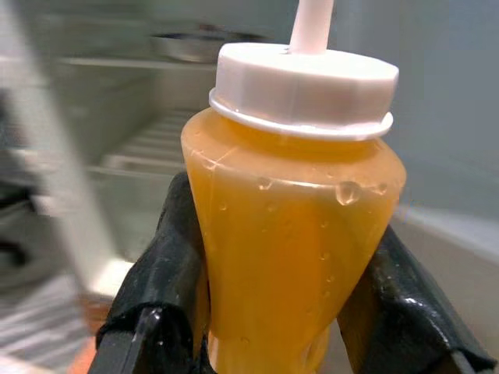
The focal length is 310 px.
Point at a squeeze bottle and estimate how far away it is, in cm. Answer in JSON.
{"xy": [304, 221], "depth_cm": 5.5}
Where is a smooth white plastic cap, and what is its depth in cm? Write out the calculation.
Pixel: (310, 91)
Edges: (219, 56), (397, 77)
Apparent size = sqrt((397 - 219)^2 + (77 - 56)^2) = 179 px
Actual size: about 3.4 cm
Distance from the camera = focal length * actual size / apparent size = 310 * 3.4 / 179 = 5.9 cm
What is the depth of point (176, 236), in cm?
6.2
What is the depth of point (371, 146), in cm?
6.3
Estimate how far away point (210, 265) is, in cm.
6.4
